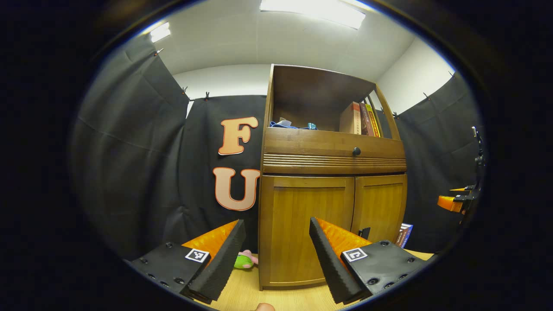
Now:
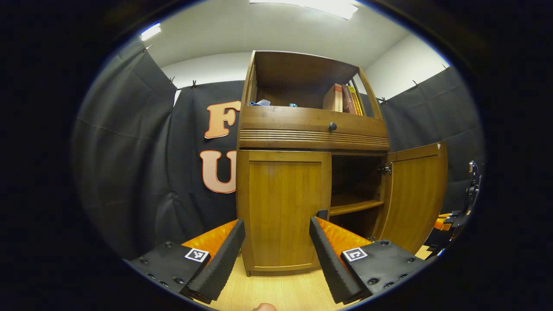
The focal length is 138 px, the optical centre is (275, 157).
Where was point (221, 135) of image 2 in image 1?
[236, 153]
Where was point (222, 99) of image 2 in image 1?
[236, 114]
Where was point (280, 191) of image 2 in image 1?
[303, 217]
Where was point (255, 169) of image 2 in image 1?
[279, 195]
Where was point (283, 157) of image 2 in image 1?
[308, 183]
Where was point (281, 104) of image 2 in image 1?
[301, 124]
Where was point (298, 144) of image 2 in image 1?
[323, 170]
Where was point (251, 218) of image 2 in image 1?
[272, 240]
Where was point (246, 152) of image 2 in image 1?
[271, 178]
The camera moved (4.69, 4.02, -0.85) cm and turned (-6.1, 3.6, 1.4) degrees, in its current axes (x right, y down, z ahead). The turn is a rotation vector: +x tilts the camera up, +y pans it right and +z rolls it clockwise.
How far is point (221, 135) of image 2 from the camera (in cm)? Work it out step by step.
Same point in image 1: (236, 153)
Lens distortion: small
Corrected for the turn = (236, 153) rotated by (6.1, -3.6, -1.4) degrees = (226, 139)
Parallax in x = 226 - 221 = 5 px, too small to triangulate
Depth ~ 85.2 cm
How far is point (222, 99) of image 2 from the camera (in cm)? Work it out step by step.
Same point in image 1: (236, 114)
Lens distortion: too large to triangulate
Depth ~ 92.3 cm
